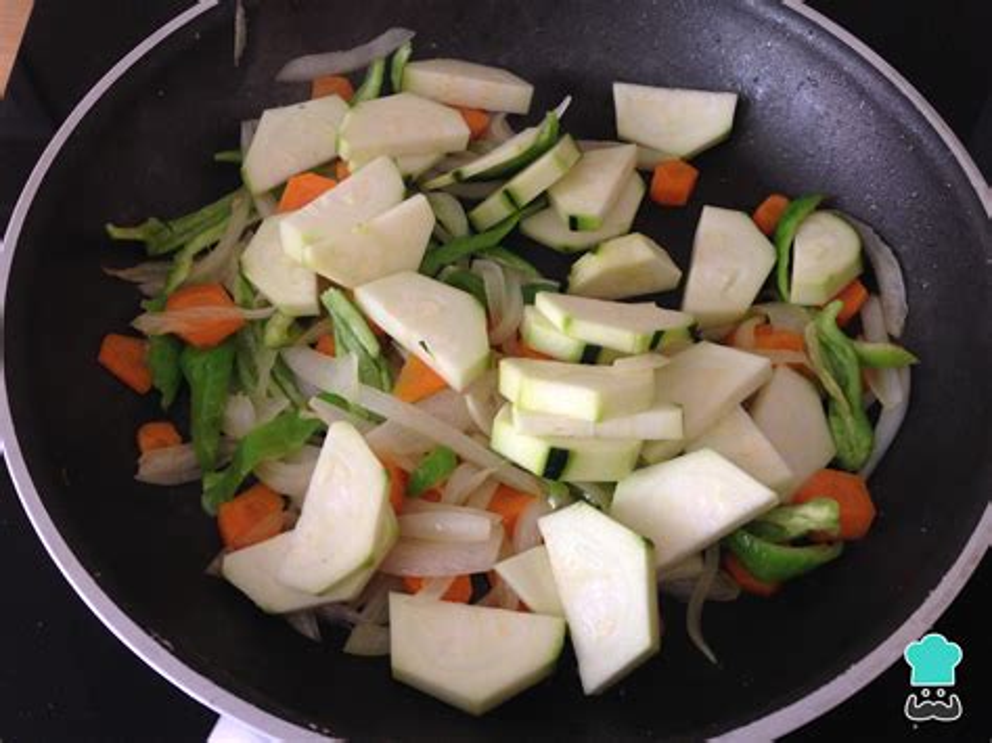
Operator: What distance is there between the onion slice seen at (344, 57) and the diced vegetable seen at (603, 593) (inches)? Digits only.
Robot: 8.3
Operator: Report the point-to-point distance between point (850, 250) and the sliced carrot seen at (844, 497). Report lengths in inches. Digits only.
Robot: 3.3
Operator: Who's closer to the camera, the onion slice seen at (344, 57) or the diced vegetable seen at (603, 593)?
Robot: diced vegetable
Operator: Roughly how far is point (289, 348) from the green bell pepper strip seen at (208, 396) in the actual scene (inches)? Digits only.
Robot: 1.2
